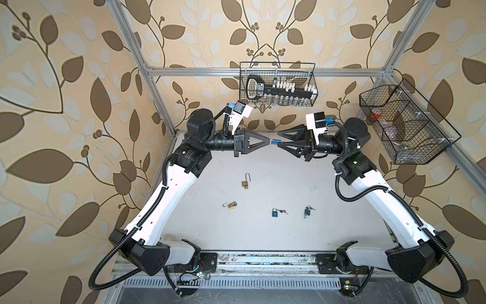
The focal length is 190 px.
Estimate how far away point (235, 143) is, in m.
0.493
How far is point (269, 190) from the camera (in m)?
0.968
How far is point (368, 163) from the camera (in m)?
0.504
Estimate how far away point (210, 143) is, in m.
0.516
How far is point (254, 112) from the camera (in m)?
1.151
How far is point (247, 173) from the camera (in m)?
1.021
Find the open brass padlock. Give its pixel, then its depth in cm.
(244, 184), 98.4 cm
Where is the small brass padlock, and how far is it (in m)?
(230, 205), 0.904 m
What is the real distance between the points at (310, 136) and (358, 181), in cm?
16.8
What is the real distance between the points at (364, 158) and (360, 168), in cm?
3.8
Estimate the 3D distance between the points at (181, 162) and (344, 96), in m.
0.986
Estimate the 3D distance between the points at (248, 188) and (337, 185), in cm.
53.8
